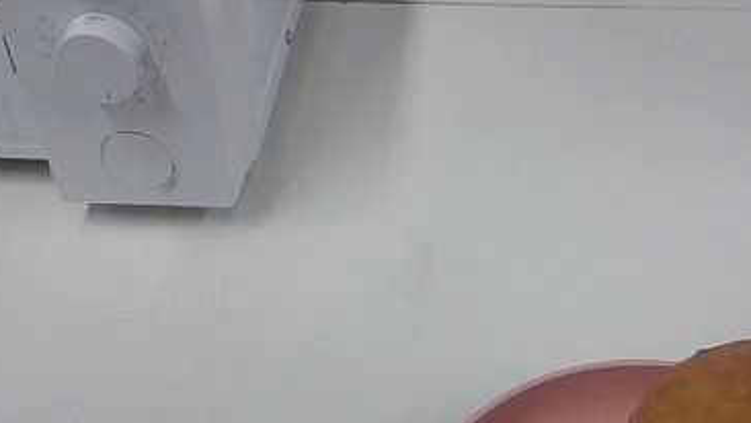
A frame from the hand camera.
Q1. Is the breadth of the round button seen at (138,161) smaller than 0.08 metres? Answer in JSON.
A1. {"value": true}

